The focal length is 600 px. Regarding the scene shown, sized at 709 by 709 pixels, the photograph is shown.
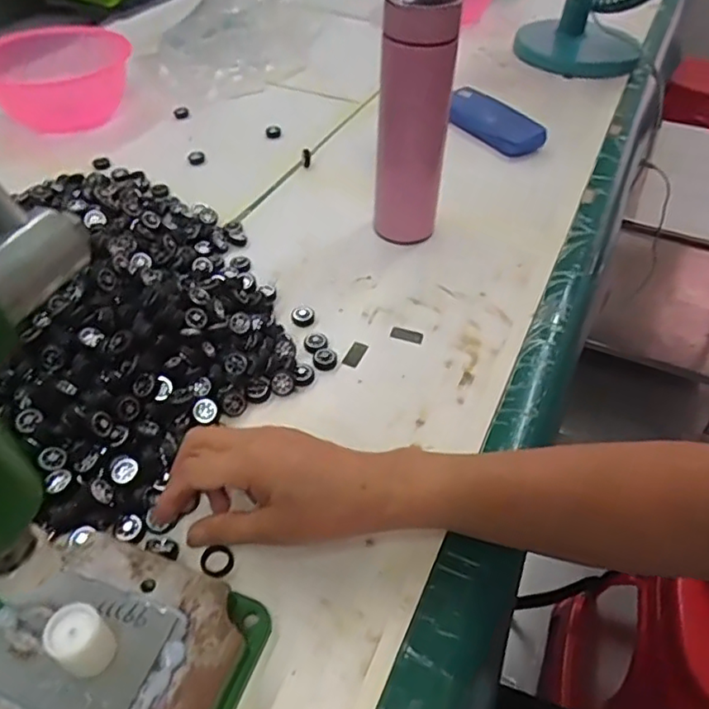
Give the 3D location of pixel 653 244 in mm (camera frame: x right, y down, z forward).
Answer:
(662, -244, 1330)

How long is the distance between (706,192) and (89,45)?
3.726ft

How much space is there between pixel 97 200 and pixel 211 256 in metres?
0.12

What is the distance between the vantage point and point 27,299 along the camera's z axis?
0.692ft

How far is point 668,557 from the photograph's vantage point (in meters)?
0.34

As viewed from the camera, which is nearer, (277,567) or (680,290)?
(277,567)

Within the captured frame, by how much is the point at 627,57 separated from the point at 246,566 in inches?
37.20

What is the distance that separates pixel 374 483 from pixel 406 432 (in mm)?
106

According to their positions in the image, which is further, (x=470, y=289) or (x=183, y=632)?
(x=470, y=289)

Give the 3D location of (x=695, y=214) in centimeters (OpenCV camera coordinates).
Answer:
(65.9, -27.1, 116.1)

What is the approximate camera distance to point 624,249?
1342 millimetres

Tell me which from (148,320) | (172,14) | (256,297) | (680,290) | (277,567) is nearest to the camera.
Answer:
(277,567)

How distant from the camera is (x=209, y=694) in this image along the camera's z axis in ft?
1.00

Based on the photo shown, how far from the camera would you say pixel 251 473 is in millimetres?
346

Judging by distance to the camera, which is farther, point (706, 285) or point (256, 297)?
point (706, 285)

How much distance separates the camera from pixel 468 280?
1.866ft

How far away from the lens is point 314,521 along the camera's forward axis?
347 millimetres

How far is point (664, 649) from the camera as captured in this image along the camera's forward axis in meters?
0.82

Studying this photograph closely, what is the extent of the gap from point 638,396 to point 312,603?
134.5 cm

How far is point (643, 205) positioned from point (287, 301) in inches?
34.98

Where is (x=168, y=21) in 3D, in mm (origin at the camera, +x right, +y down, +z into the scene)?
(-296, -528, 954)

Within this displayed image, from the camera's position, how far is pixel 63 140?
2.496 ft

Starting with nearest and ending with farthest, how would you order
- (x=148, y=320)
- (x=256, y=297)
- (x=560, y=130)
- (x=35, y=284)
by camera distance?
(x=35, y=284)
(x=148, y=320)
(x=256, y=297)
(x=560, y=130)
